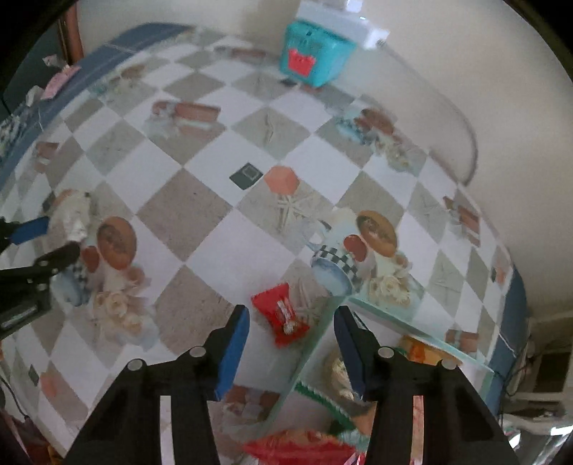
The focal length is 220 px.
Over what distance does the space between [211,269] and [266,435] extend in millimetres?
147

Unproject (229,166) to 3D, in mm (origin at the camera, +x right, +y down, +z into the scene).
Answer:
(-56, -79, 185)

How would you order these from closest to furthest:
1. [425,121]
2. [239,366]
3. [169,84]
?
[239,366]
[169,84]
[425,121]

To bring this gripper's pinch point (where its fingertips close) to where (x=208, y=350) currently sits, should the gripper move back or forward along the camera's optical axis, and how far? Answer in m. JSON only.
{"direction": "back", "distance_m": 0.058}

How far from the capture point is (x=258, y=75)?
22.8 cm

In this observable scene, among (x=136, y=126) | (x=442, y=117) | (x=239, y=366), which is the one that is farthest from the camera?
(x=442, y=117)

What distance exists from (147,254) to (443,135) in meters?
0.403

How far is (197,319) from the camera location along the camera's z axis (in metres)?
0.151

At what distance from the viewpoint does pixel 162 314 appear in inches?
5.71

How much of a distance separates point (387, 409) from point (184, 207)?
0.187m

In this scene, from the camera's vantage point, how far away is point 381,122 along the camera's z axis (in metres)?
0.253

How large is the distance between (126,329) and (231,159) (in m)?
0.175

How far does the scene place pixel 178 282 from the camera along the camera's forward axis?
0.154 m

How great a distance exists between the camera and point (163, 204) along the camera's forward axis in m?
0.164

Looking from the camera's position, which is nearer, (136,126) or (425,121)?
(136,126)

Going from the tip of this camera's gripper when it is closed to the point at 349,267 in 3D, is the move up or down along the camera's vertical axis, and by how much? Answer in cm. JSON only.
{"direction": "up", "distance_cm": 2.4}

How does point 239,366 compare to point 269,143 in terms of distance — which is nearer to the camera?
point 239,366

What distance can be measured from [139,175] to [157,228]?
0.063m

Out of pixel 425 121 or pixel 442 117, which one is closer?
pixel 442 117

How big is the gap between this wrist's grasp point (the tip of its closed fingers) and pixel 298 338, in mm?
46

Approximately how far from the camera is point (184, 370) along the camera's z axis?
59 mm

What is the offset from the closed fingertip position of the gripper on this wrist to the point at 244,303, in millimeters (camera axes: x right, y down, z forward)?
(-36, 2, 33)

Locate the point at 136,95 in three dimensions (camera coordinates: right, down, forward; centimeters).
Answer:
(-20.3, -20.8, 18.1)

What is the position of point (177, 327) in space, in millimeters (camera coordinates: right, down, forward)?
(-86, 57, 146)

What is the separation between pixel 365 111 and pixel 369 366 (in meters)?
0.312

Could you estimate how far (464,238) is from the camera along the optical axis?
243 millimetres

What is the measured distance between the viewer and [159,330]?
142 mm
